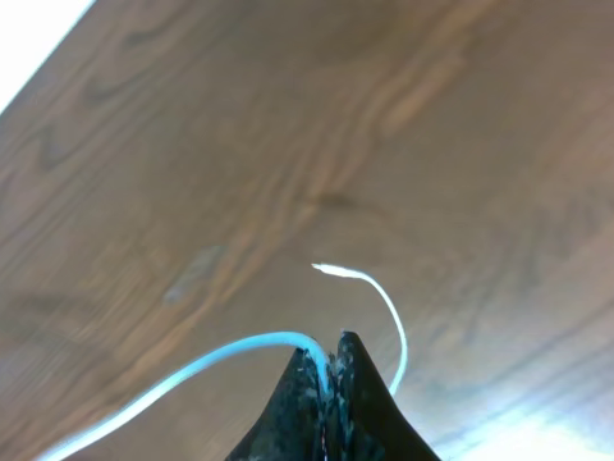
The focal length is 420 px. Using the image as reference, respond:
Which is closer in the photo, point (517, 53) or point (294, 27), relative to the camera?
point (517, 53)

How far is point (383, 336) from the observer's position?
374mm

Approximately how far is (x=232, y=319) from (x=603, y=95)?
0.386 m

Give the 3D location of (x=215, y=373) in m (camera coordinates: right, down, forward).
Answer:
(-0.090, 0.141, 0.414)

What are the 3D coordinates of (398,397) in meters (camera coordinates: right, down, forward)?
(0.082, 0.149, 0.368)

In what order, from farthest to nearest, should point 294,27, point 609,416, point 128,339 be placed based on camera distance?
1. point 128,339
2. point 294,27
3. point 609,416

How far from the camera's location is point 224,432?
1.342ft

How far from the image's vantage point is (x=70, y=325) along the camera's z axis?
46.0 cm

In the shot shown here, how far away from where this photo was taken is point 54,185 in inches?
18.68

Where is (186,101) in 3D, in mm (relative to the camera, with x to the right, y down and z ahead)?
(-126, -135, 437)

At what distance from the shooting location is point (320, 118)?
1.308 feet

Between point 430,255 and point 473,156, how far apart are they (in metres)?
0.095

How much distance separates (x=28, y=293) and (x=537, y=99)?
0.561 metres

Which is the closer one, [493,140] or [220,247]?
[493,140]

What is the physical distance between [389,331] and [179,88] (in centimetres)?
32.4

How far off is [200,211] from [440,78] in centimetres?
26.4

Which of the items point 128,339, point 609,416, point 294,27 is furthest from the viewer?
point 128,339

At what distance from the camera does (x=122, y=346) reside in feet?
1.451

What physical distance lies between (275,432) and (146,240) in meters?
0.416

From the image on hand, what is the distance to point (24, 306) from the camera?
47.7cm

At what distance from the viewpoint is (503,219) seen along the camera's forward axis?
353 mm

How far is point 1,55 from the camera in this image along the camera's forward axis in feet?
1.478
